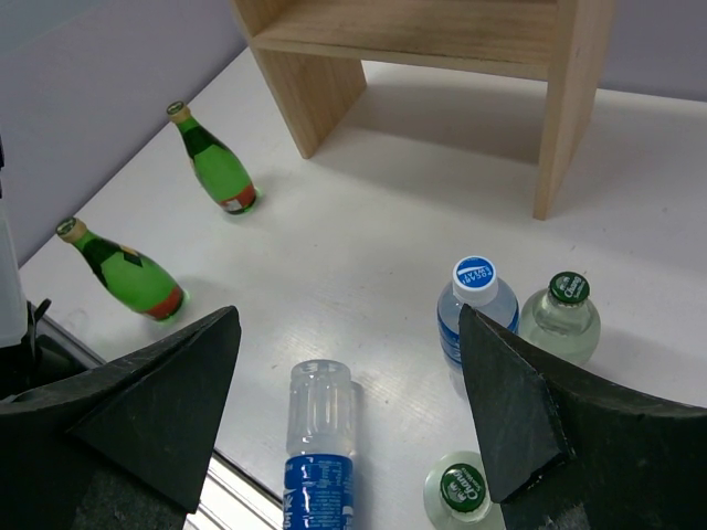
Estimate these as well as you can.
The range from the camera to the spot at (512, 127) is 65.0 cm.
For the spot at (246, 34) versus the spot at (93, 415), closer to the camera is the spot at (93, 415).
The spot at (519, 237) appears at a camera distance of 54.2 cm.
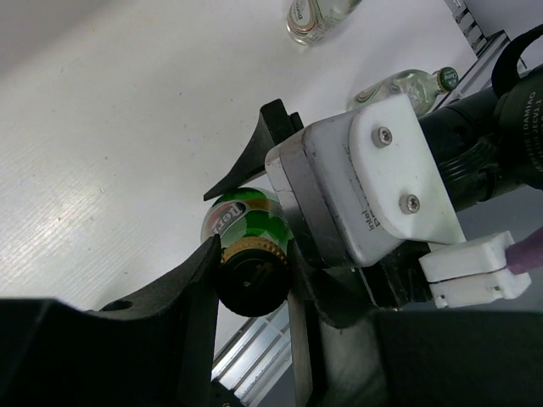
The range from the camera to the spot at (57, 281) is 38.3 cm.
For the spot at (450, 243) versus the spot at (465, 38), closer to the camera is the spot at (450, 243).
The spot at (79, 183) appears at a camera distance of 39.0 cm.
